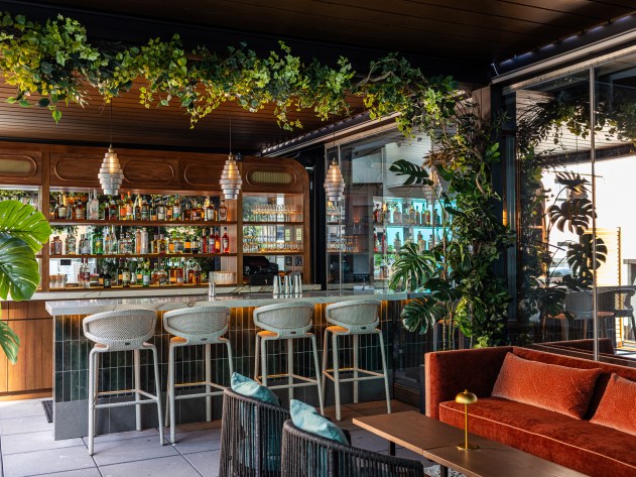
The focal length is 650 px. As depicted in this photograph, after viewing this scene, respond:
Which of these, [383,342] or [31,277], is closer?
[31,277]

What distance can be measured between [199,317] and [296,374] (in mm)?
1451

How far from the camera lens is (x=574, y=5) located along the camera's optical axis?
14.4ft

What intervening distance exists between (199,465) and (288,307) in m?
1.58

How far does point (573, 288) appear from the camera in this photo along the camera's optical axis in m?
5.14

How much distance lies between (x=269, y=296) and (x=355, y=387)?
127 cm

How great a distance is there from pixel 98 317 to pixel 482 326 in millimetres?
3130

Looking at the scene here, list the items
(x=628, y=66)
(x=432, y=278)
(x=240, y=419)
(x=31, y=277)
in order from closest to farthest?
1. (x=240, y=419)
2. (x=31, y=277)
3. (x=628, y=66)
4. (x=432, y=278)

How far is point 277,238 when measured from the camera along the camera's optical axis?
9.58m

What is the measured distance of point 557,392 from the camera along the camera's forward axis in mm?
4398

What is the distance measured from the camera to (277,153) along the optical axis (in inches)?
408

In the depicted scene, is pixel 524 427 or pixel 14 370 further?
pixel 14 370

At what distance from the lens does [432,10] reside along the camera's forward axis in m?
4.45

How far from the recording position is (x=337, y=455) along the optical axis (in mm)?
2478

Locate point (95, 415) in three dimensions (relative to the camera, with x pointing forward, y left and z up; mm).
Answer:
(5537, 1892, -1506)

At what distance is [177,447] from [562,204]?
11.9ft

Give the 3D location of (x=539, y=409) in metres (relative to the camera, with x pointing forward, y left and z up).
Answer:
(4.44, -1.50, -1.16)

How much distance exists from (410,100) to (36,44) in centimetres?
294

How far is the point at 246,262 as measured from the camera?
30.2 feet

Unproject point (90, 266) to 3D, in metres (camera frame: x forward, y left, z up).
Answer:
(8.66, 3.03, -0.37)

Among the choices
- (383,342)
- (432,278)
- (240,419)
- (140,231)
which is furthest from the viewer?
(140,231)

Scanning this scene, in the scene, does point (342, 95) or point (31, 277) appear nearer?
point (31, 277)

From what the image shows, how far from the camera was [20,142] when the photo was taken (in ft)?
27.6
